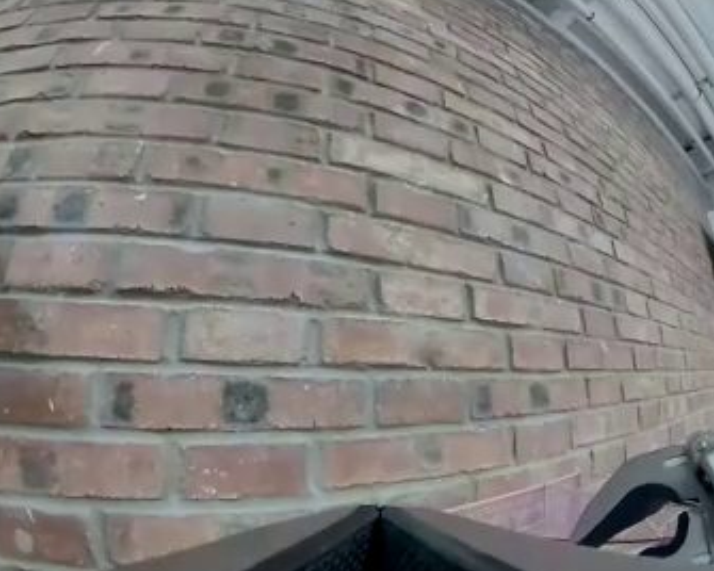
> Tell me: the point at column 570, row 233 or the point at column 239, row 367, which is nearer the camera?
the point at column 239, row 367
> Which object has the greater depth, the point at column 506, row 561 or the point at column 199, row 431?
the point at column 199, row 431
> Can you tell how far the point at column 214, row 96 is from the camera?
356 millimeters
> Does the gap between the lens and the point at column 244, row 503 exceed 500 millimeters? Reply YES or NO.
NO
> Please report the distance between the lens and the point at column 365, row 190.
377 millimeters
